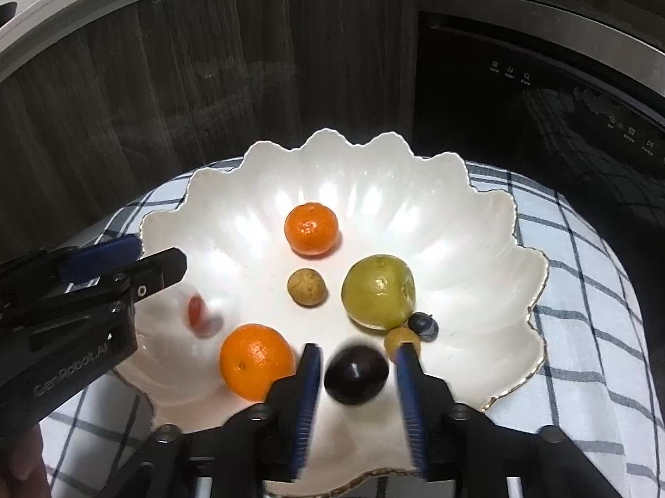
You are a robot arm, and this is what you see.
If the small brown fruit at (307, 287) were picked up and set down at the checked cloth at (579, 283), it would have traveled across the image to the right.
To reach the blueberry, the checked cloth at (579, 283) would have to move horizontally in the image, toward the left.
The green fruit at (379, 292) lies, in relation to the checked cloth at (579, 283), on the left side of it in the image.
